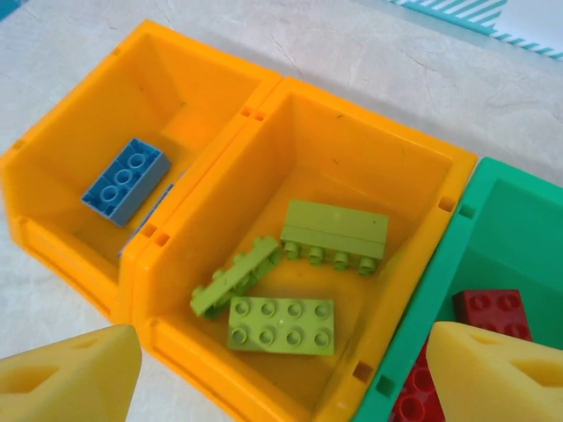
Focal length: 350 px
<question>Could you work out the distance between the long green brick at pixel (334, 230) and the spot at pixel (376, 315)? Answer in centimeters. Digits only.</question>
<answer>7.2</answer>
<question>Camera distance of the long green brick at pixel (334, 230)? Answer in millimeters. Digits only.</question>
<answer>215</answer>
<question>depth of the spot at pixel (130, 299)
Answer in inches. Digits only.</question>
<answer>7.4</answer>
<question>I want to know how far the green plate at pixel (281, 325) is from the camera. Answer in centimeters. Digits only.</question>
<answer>20.6</answer>
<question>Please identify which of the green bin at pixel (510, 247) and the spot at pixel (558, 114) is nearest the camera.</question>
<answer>green bin at pixel (510, 247)</answer>
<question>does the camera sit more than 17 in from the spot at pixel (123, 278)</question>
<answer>No.</answer>
